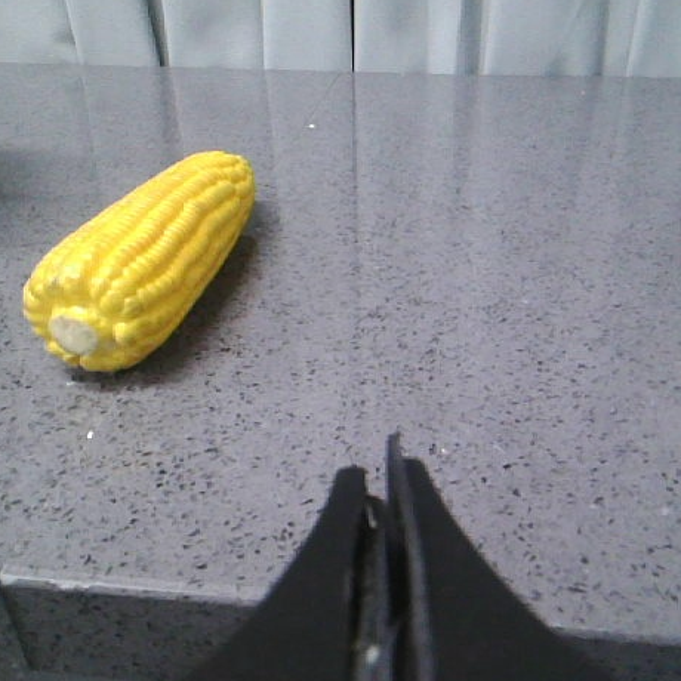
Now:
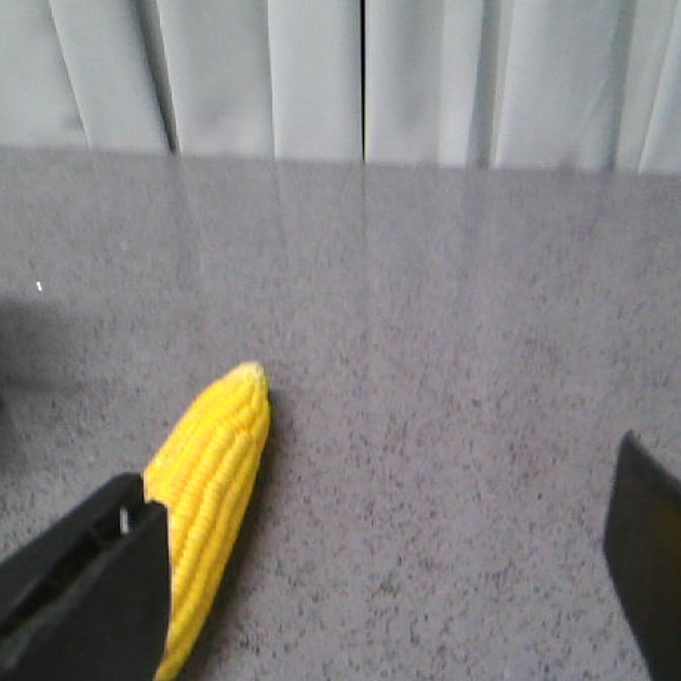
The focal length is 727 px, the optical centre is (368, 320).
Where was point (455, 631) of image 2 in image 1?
[444, 340]
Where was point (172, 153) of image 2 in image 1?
[162, 65]
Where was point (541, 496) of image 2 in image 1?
[532, 261]
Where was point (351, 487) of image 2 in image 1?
[338, 257]
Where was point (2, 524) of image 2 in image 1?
out of view
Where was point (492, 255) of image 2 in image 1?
[481, 123]
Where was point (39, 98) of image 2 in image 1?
[31, 11]
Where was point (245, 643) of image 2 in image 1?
[225, 349]
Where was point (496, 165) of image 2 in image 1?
[485, 71]
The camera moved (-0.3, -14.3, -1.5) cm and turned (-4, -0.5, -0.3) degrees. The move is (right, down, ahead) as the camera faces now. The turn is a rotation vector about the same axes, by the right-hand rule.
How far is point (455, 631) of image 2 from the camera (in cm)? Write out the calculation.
In image 1: (444, 340)
Lens distortion: small
Corrected for the turn = (444, 340) rotated by (4, 0.5, 0.3) degrees = (450, 290)
Disparity in y = 290 − 631 = -341 px
Pixels from centre = 290 − 320 = -30 px
Depth = (focal length × move down − pixels from centre × move ahead) ÷ disparity = (727 × (-14.3) − (-30) × (-1.5)) ÷ (-341) = (-10396.1 − 45) ÷ (-341) = -10441.1 ÷ (-341) = 30.6 cm
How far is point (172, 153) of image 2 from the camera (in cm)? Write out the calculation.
In image 1: (162, 65)
Lens distortion: small
Corrected for the turn = (162, 65) rotated by (4, 0.5, 0.3) degrees = (165, 6)
Disparity in y = 6 − 153 = -147 px
Pixels from centre = 6 − 320 = -314 px
Depth = (focal length × move down − pixels from centre × move ahead) ÷ disparity = (727 × (-14.3) − (-314) × (-1.5)) ÷ (-147) = (-10396.1 − 471) ÷ (-147) = -10867.1 ÷ (-147) = 73.9 cm
